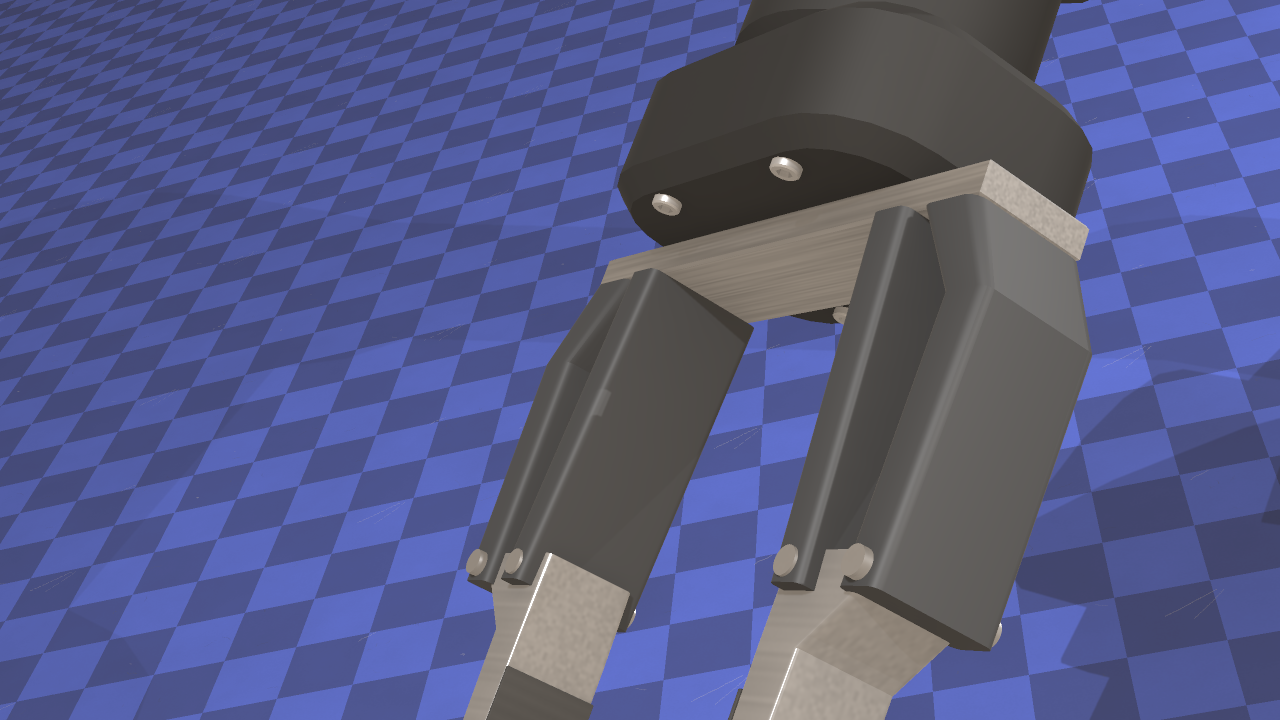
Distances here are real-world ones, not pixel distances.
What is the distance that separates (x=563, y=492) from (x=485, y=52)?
115.9cm

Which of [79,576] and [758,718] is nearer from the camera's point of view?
[758,718]

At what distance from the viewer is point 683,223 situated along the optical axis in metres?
0.326

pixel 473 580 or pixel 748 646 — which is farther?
pixel 748 646

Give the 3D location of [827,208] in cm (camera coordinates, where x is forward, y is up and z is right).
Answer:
(29.6, 2.3, 2.9)

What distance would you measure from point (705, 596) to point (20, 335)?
641 millimetres

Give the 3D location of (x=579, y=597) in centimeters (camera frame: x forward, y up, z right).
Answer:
(32.4, -4.0, -1.0)

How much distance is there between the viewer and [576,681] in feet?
1.056

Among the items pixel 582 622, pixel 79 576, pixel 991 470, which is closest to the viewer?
pixel 991 470

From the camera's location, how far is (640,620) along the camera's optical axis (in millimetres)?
762

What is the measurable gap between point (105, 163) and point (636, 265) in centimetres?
123.0

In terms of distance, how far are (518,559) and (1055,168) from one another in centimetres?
10.9

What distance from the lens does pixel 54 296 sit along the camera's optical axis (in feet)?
4.176

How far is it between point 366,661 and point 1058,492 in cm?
29.1

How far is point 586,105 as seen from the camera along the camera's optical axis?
4.219 ft

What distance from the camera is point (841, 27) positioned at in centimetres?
28.5

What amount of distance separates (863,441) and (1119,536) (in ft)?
1.581

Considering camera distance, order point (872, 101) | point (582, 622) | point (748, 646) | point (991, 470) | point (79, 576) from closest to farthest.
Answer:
point (991, 470) → point (872, 101) → point (582, 622) → point (748, 646) → point (79, 576)

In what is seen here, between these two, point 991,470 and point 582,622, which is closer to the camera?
point 991,470

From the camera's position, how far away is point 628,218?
110.5cm

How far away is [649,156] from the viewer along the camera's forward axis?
0.317m

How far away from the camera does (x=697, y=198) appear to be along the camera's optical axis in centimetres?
31.4

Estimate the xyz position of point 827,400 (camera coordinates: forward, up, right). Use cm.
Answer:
(26.7, -0.6, 2.6)
